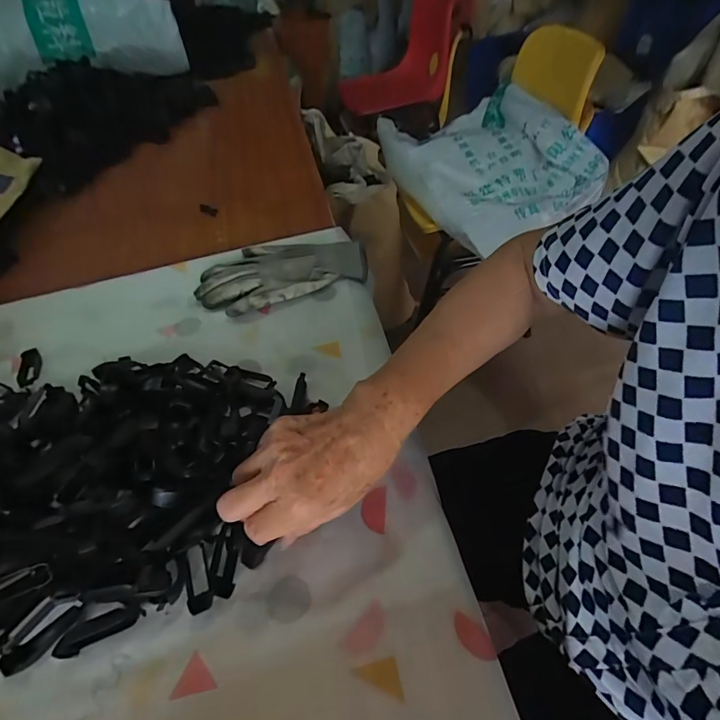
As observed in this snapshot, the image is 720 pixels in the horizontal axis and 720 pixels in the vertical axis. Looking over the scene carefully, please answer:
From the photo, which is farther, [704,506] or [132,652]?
[132,652]

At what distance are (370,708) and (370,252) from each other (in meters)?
0.905

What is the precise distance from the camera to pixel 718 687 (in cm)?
25.0

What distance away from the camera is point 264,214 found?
76.7 centimetres

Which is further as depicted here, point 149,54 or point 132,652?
point 149,54

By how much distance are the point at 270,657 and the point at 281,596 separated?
0.037 m

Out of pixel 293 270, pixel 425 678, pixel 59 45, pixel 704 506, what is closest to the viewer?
pixel 704 506

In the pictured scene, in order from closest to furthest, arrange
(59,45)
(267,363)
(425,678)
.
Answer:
1. (425,678)
2. (267,363)
3. (59,45)

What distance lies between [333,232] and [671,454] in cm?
47.9

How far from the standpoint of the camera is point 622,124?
1.367 metres

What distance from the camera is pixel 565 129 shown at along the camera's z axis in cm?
83.7

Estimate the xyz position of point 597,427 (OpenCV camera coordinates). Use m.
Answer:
(0.252, 0.072, 0.457)

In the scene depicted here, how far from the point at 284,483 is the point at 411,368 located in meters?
0.125

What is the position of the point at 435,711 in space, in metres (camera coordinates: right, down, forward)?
(0.048, 0.223, 0.273)

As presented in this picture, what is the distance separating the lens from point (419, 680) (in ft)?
0.932

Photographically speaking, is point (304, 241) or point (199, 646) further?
point (304, 241)

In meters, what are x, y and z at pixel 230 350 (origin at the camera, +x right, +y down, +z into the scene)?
(-0.141, -0.010, 0.469)

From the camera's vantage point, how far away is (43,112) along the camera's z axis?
2.606 ft

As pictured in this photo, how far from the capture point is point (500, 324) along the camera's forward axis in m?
0.366

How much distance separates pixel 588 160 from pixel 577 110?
96 millimetres

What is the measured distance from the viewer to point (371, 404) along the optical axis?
319mm

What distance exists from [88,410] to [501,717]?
394 mm

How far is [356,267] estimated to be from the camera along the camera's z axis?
1.817 feet
